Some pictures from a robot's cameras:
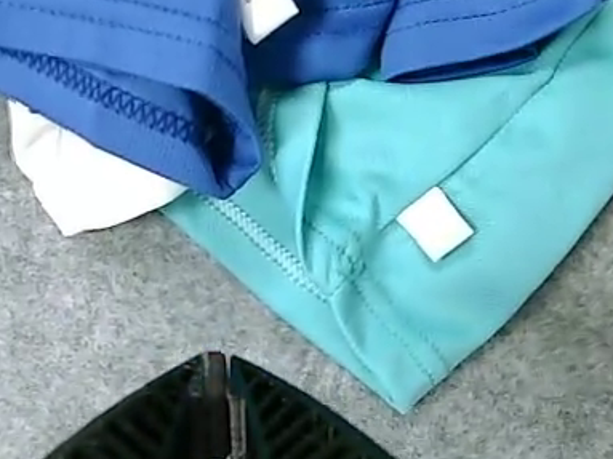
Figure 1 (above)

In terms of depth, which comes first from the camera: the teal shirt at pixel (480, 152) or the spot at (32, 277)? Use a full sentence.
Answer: The nearer to the camera, of the teal shirt at pixel (480, 152) and the spot at (32, 277), is the teal shirt at pixel (480, 152).
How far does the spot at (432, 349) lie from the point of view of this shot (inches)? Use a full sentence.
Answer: The camera's distance to the spot at (432, 349) comes out to 8.2 inches.
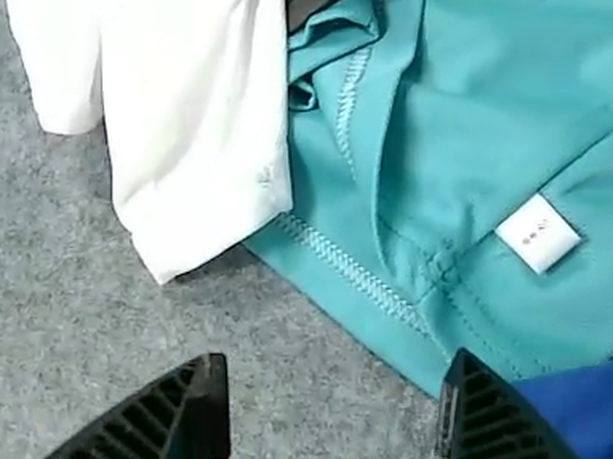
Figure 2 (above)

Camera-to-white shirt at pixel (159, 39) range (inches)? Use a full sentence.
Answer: The camera's distance to the white shirt at pixel (159, 39) comes out to 9.8 inches.
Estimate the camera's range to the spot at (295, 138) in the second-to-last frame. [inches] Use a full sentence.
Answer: The spot at (295, 138) in the second-to-last frame appears at a camera distance of 7.9 inches.
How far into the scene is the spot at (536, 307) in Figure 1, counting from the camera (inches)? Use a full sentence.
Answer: From the lens, the spot at (536, 307) in Figure 1 is about 8.4 inches away.
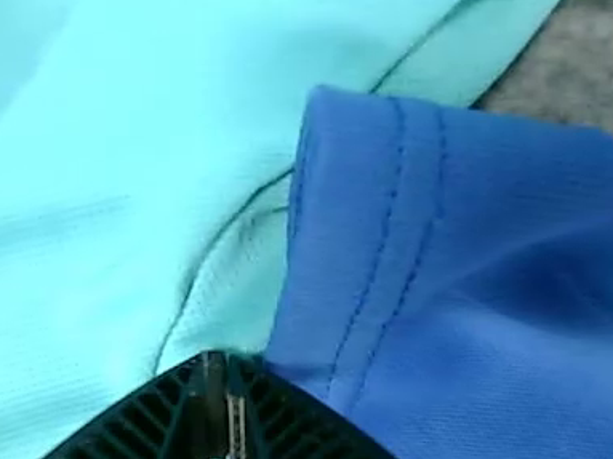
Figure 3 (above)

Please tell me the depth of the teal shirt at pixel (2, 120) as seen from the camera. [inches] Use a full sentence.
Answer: From the lens, the teal shirt at pixel (2, 120) is about 4.6 inches away.
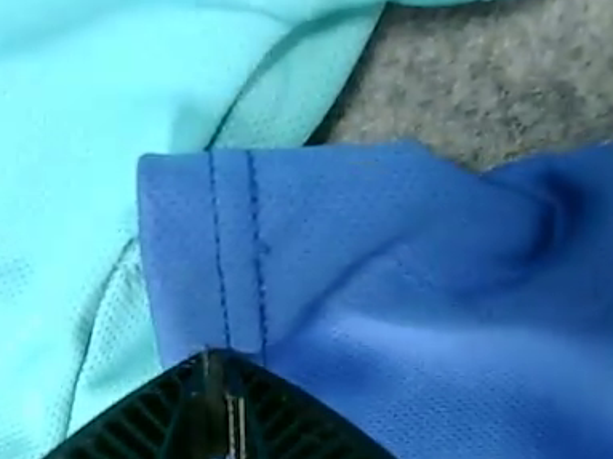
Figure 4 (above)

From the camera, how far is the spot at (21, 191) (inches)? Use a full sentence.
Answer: Looking through the camera, the spot at (21, 191) is about 5.0 inches away.
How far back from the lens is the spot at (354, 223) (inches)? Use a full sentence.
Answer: The z-distance from the camera to the spot at (354, 223) is 4.5 inches.
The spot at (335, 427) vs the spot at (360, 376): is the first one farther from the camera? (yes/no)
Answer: No
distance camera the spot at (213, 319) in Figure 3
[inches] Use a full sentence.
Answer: In camera coordinates, the spot at (213, 319) in Figure 3 has a depth of 4.9 inches.
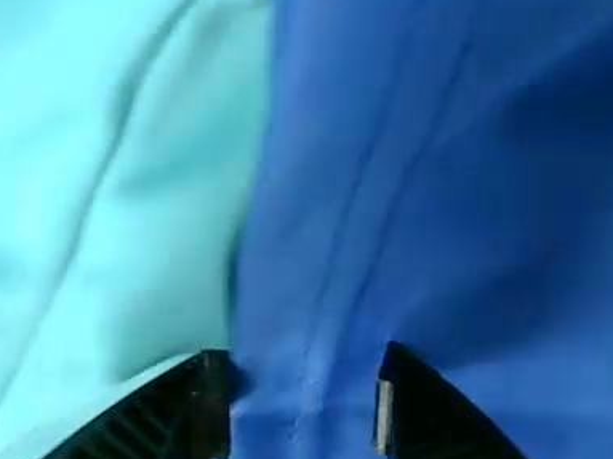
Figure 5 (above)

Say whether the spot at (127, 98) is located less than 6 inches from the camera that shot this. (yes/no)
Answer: Yes
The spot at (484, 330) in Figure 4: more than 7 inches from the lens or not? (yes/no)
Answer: No
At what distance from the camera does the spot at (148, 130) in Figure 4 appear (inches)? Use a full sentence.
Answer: The z-distance from the camera to the spot at (148, 130) in Figure 4 is 4.7 inches.
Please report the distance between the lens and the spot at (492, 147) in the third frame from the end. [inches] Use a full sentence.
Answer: The spot at (492, 147) in the third frame from the end is at a depth of 4.2 inches.
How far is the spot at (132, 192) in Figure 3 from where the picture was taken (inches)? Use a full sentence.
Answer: The range from the camera to the spot at (132, 192) in Figure 3 is 4.7 inches.
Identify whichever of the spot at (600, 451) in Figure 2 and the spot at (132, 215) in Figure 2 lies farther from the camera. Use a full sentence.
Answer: In terms of distance to the camera, between the spot at (600, 451) in Figure 2 and the spot at (132, 215) in Figure 2 the larger belongs to the spot at (132, 215) in Figure 2.
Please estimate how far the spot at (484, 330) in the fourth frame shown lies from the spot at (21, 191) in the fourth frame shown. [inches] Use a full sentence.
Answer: The spot at (484, 330) in the fourth frame shown and the spot at (21, 191) in the fourth frame shown sit about 3.4 inches from each other.
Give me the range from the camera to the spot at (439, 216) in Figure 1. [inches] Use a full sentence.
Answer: The camera is separated from the spot at (439, 216) in Figure 1 by 7.9 inches.
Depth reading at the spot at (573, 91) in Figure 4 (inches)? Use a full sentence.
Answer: The spot at (573, 91) in Figure 4 has a depth from the camera of 5.2 inches.
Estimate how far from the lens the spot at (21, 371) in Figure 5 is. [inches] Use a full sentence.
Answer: Judging by eye, the spot at (21, 371) in Figure 5 is 5.1 inches from the camera.
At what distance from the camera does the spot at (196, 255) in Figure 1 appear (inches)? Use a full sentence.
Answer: The spot at (196, 255) in Figure 1 is at a depth of 9.0 inches.
